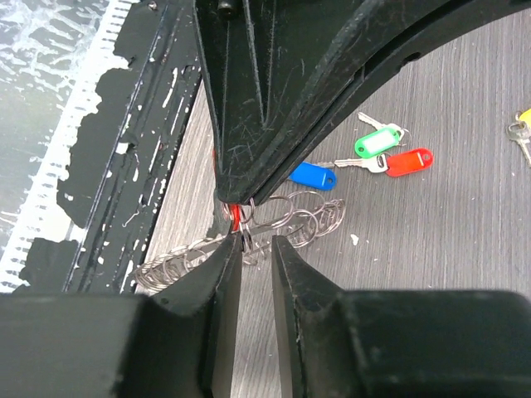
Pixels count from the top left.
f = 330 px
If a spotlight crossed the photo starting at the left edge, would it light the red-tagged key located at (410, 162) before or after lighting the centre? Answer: after
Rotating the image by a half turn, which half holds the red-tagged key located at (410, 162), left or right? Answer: left
